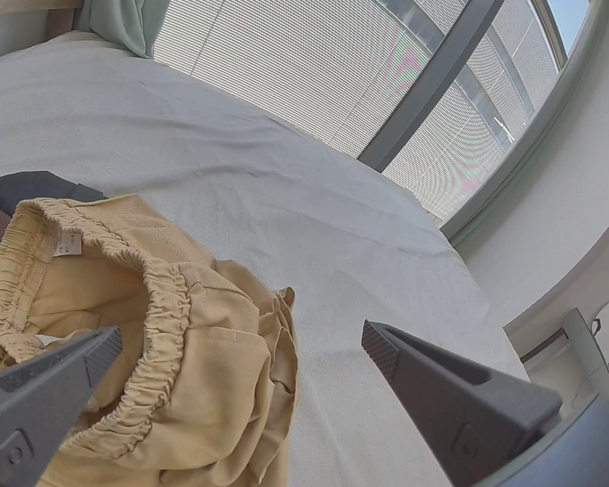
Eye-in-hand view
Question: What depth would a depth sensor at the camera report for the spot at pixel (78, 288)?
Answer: 15 cm

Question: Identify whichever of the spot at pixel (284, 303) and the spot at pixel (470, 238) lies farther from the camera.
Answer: The spot at pixel (470, 238)

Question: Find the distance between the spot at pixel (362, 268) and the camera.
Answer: 55 cm

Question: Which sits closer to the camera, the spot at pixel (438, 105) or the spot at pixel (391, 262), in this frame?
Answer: The spot at pixel (391, 262)

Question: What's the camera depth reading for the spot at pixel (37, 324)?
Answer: 12 cm

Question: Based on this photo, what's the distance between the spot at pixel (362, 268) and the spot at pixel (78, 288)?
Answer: 50 cm

